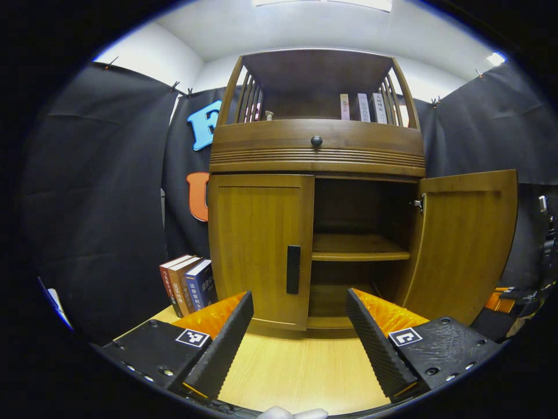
Looking at this photo, what's the depth of the open shelf at <358, 255>? Answer in a sentence. The open shelf at <358, 255> has a depth from the camera of 0.413 meters.
Which has more distance from the camera: the surface at <267, 214> or the surface at <315, 281>? Answer in a sentence. When the surface at <315, 281> and the surface at <267, 214> are compared by camera distance, the farther is the surface at <315, 281>.
How far away does the cabinet at <314, 151> sit from the point where this was shot? Answer in a sentence. Looking through the camera, the cabinet at <314, 151> is about 0.404 meters away.
How far is the surface at <160, 119> from where the picture was taken? Answer in a sentence. From where the picture was taken, the surface at <160, 119> is about 0.835 meters away.
Is the surface at <413, 250> farther from the camera than the surface at <340, 269>, or is it the other way around? Answer in a sentence. For the surface at <413, 250> versus the surface at <340, 269>, the deeper object is the surface at <340, 269>.
Depth ordering question: the surface at <214, 307> in front of the surface at <376, 277> relative to the camera? Yes.
